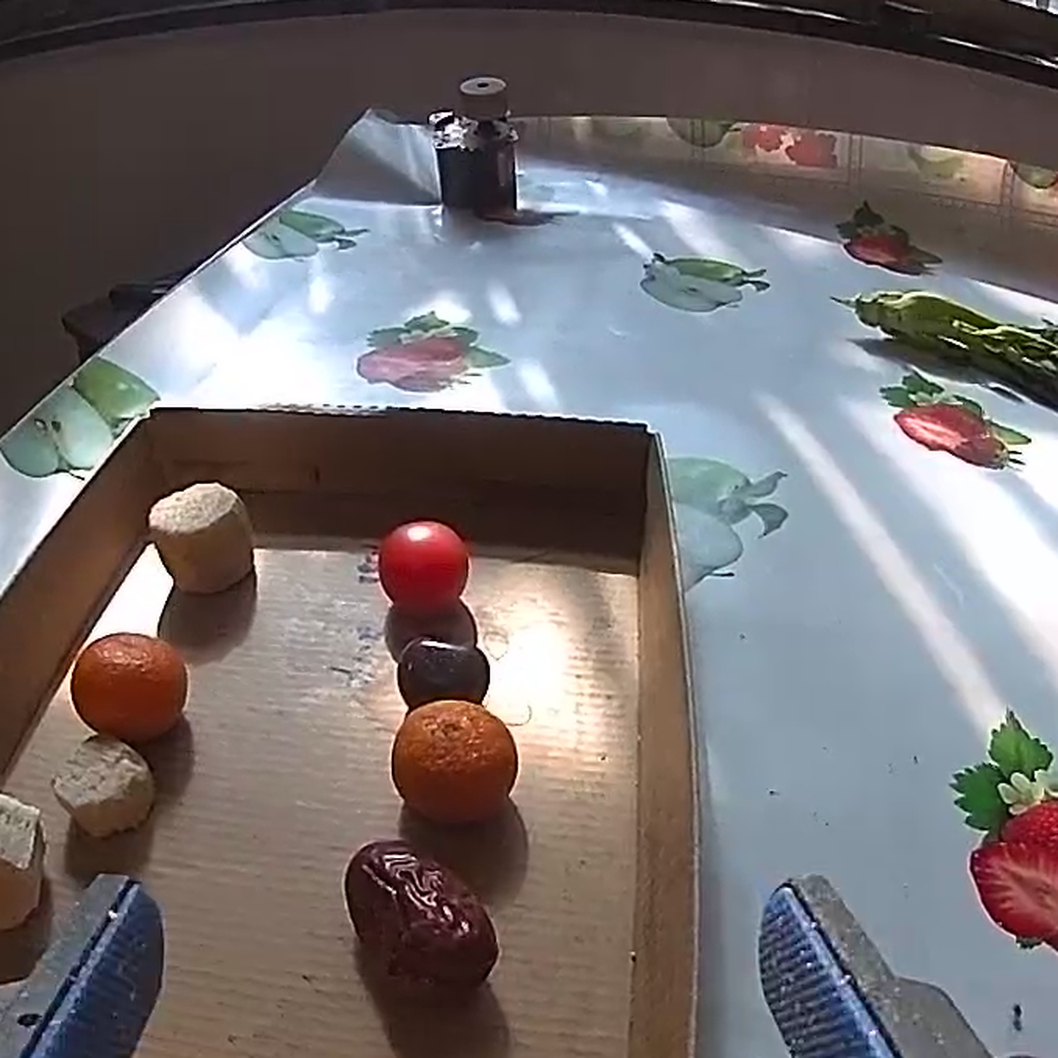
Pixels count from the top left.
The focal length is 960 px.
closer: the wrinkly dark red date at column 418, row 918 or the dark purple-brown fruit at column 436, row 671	The wrinkly dark red date
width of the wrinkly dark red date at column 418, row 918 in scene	27 mm
